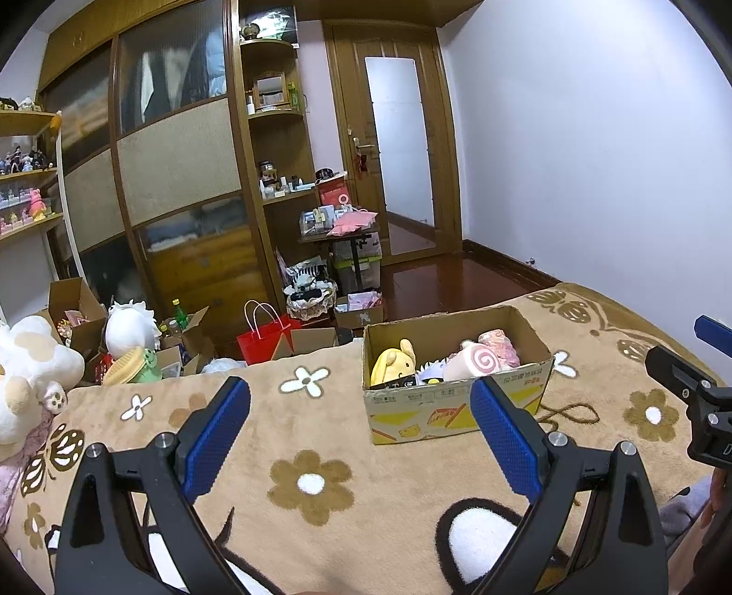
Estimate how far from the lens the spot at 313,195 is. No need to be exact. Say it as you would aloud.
One hundred fifty centimetres.
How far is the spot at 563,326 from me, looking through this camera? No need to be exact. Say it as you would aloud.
Forty-nine centimetres.
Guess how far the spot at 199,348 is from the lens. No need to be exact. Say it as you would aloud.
One hundred nine centimetres.
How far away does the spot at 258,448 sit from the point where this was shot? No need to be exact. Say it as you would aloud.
Thirty-six centimetres.
